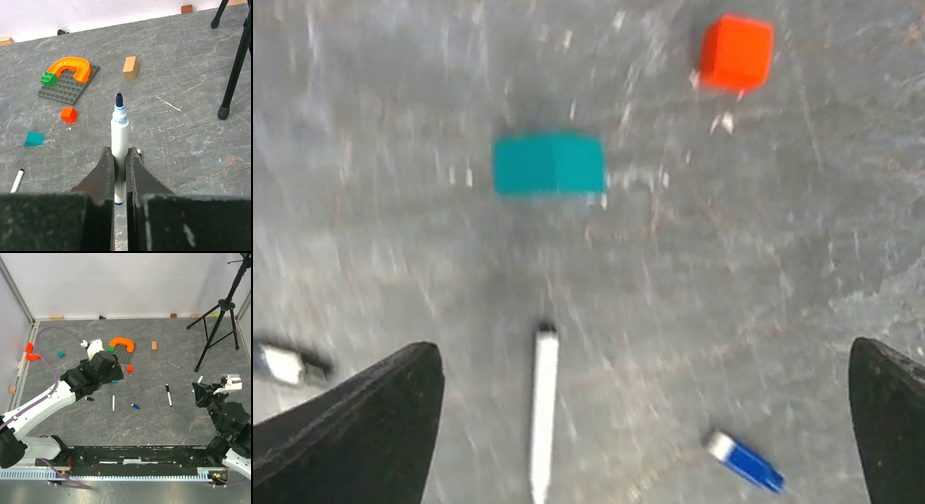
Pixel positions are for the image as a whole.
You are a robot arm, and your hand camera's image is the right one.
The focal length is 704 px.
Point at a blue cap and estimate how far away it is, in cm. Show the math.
Pixel: (745, 460)
Edge pixels: (708, 437), (784, 486)
Size in pixels = √((784 − 708)² + (486 − 437)²) = 90 px
Real size ≈ 4.5 cm
Depth = focal length × real size / size in pixels = 704 × 4.5 / 90 = 35.2 cm
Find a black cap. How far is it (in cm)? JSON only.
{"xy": [278, 360], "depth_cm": 28.3}
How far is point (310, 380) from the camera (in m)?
0.291
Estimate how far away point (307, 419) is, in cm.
10.1
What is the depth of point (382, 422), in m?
0.115
